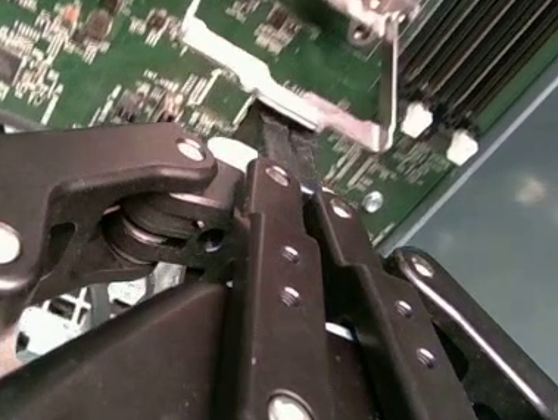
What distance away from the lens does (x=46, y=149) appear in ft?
0.289

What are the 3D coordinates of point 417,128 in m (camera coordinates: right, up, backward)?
(0.046, 0.027, -0.199)

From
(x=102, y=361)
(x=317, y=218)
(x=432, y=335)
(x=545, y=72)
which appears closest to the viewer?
(x=102, y=361)

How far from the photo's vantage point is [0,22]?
0.186m

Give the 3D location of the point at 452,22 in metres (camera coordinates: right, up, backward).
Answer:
(0.057, 0.062, -0.195)

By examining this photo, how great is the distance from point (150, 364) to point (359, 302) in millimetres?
41

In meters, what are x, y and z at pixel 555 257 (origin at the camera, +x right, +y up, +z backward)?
(0.090, -0.015, -0.199)

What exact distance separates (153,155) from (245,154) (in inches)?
1.65

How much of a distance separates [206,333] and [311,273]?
0.85 inches

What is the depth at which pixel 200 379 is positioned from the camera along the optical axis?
0.232 ft

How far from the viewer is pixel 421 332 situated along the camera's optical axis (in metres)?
0.094

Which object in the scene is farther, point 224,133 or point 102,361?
point 224,133

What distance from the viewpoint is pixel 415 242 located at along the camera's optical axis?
23.3cm

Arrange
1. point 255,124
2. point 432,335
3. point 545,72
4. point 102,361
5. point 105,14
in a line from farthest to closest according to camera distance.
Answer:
point 545,72
point 105,14
point 255,124
point 432,335
point 102,361

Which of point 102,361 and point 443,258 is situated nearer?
point 102,361

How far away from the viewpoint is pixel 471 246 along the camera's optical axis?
0.676 feet

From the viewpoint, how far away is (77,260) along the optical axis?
0.100m

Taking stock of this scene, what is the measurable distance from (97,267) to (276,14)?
120 millimetres

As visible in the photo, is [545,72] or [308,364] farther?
[545,72]

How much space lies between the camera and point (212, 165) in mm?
113

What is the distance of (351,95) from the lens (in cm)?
21.0

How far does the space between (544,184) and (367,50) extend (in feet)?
0.233
